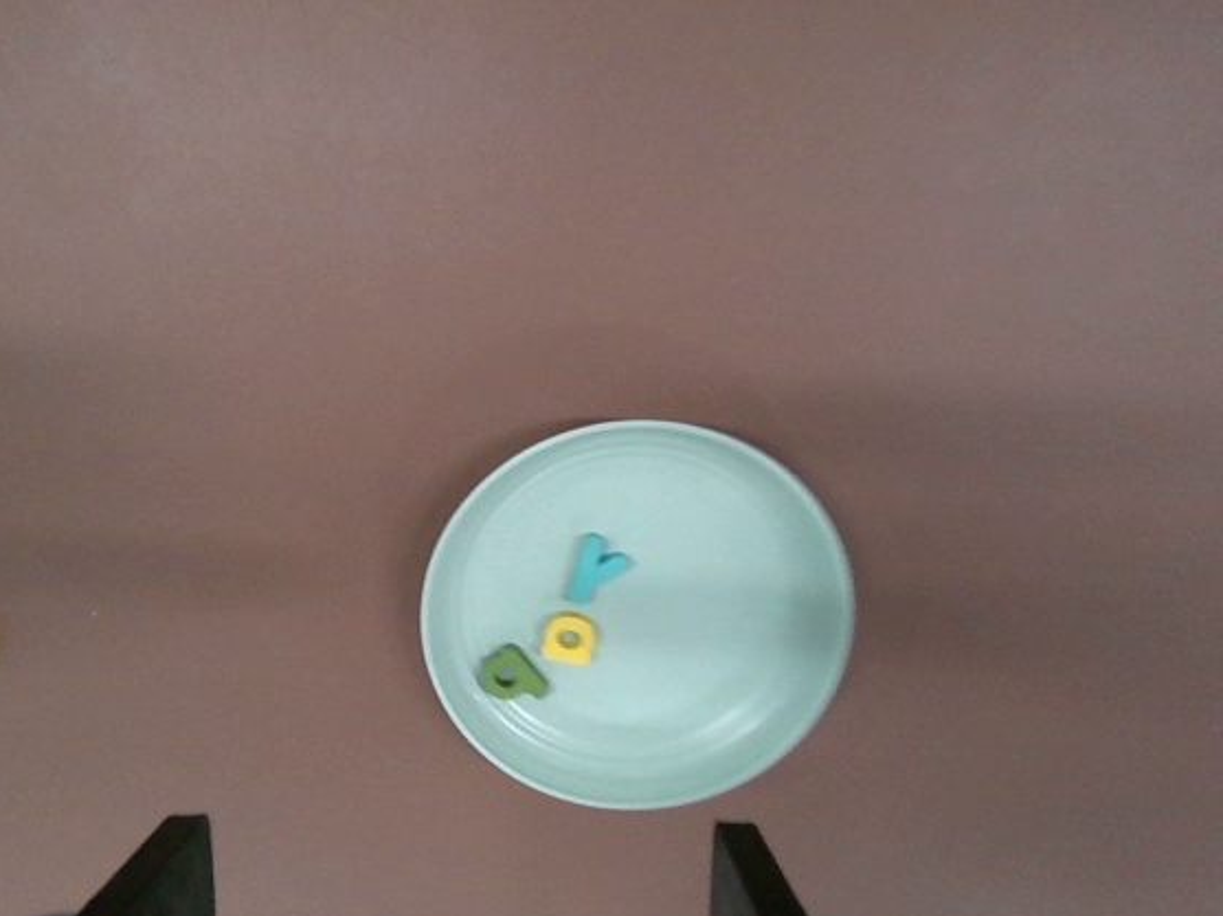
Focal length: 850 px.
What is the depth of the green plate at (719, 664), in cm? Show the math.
True size ≈ 19.8 cm
Edge pixels: (422, 615), (853, 615)
Size in pixels = 853 − 422 = 431 px
Distance = focal length × true size / size in pixels = 850 × 19.8 / 431 = 39.0 cm
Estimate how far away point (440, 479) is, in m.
0.40
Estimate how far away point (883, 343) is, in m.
0.37
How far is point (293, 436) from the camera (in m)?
0.40
